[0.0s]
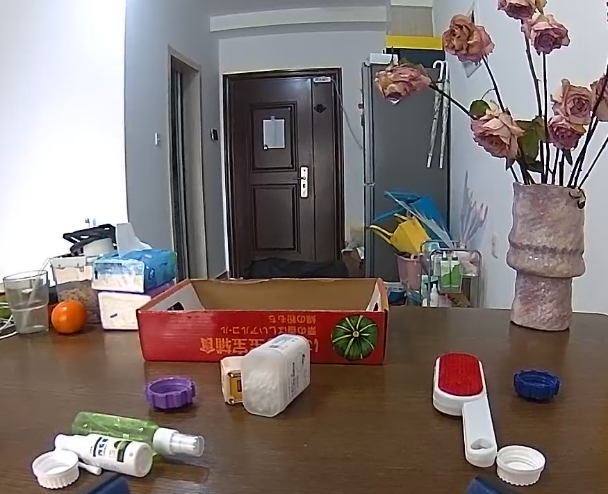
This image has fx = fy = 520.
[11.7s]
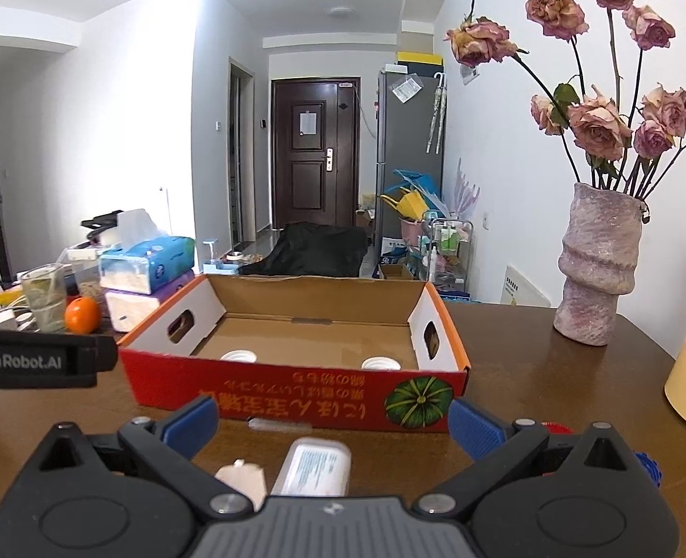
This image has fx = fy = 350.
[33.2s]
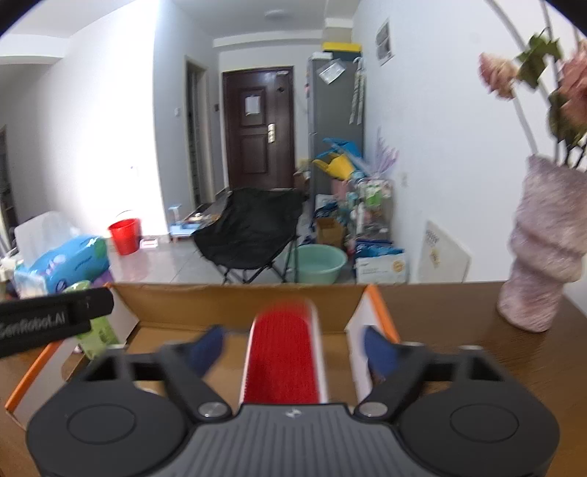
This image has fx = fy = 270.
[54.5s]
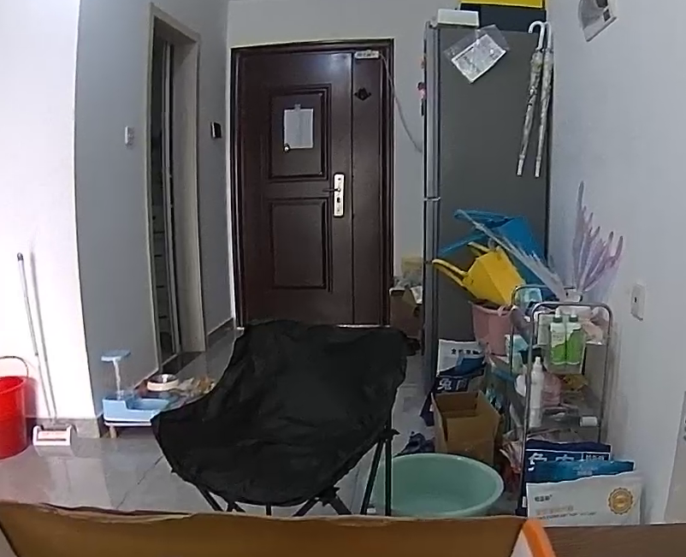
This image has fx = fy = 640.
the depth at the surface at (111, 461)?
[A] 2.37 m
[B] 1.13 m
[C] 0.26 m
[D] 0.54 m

[A] 2.37 m

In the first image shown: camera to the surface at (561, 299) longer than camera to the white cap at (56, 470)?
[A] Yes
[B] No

[A] Yes

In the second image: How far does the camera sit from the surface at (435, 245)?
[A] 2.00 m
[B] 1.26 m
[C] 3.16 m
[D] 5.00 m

[A] 2.00 m

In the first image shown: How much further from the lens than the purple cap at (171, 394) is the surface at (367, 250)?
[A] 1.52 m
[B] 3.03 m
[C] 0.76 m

[B] 3.03 m

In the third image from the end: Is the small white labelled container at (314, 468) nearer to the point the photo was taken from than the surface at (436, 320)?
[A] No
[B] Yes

[B] Yes

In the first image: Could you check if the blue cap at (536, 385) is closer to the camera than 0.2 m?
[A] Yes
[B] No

[B] No

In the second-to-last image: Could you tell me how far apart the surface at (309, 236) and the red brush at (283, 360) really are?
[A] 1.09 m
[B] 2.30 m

[B] 2.30 m

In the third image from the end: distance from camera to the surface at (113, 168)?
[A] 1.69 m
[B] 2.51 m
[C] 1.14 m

[B] 2.51 m

